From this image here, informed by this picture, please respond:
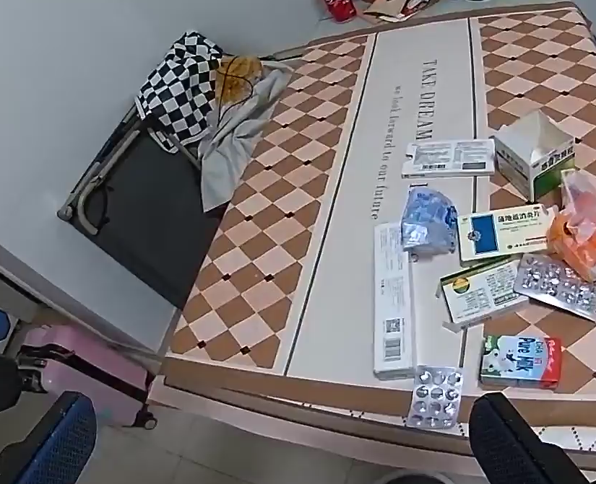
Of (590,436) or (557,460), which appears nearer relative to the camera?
(557,460)

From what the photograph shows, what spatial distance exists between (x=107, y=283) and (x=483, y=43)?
1.354 meters

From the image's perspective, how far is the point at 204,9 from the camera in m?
1.388

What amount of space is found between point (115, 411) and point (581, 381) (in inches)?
57.36

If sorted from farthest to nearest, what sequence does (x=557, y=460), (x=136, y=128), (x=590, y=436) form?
(x=136, y=128)
(x=590, y=436)
(x=557, y=460)

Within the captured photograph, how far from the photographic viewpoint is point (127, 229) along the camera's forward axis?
1.354 m

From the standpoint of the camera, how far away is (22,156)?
1170mm

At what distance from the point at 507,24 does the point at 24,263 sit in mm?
1480

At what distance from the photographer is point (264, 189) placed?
0.822 metres

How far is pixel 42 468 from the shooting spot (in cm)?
8.1

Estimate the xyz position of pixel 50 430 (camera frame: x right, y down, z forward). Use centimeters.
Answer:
(-6.1, 4.6, 9.0)

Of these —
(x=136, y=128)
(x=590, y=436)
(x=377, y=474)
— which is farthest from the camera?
(x=136, y=128)

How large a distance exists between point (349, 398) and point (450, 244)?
0.241 meters

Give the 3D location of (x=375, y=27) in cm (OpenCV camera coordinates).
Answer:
(19.6, -54.0, 101.4)

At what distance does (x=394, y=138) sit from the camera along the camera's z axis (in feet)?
2.457

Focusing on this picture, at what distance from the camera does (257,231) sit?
766mm

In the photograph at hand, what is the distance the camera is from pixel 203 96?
1449 mm

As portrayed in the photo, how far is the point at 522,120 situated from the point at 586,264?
221mm

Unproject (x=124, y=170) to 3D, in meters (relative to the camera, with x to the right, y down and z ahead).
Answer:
(-0.544, -0.230, 1.316)

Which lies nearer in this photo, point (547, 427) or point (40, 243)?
point (547, 427)

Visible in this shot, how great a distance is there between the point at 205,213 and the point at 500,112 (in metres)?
1.060

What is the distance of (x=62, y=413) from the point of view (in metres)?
0.096

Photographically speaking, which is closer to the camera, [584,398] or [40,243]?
[584,398]
